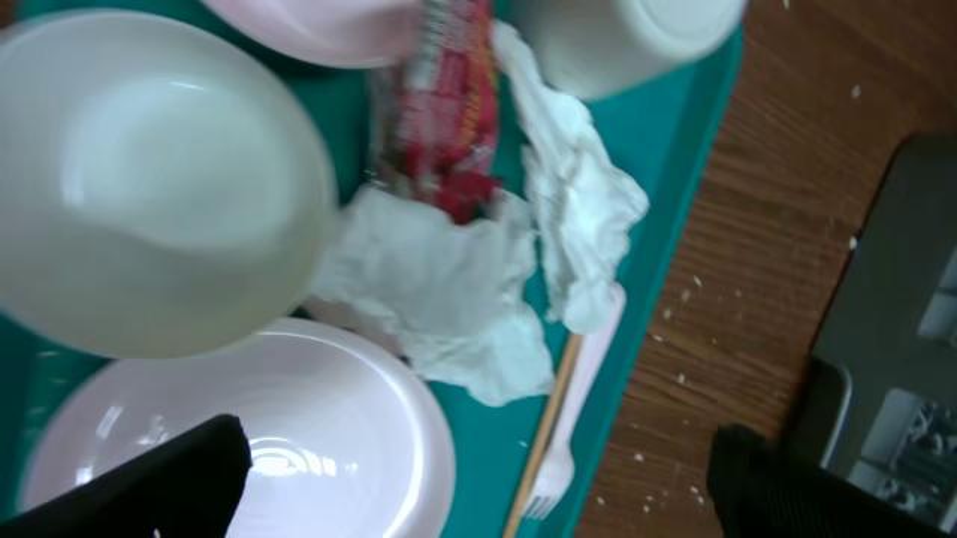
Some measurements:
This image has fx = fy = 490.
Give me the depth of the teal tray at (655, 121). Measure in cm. 26.7 cm
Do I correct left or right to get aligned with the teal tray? Right
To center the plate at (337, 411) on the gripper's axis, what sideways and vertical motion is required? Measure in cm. Left: 7.3 cm, down: 10.3 cm
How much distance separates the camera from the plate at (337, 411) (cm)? 25.0 cm
